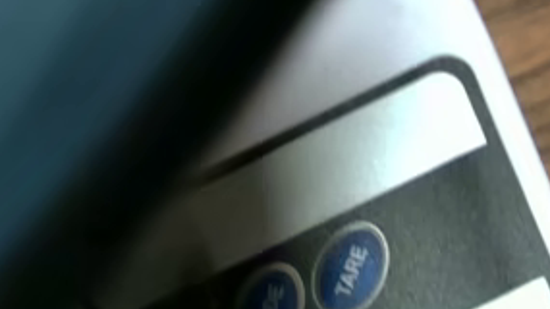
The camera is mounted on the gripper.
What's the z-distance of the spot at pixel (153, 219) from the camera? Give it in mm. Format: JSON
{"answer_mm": 94}
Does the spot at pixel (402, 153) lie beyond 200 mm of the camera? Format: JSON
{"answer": false}
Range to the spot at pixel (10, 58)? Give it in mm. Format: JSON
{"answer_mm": 97}
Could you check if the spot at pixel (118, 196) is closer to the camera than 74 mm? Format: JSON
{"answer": false}
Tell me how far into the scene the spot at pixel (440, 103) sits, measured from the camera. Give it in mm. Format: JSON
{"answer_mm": 96}
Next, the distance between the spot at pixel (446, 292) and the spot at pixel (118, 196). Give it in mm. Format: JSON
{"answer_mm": 53}
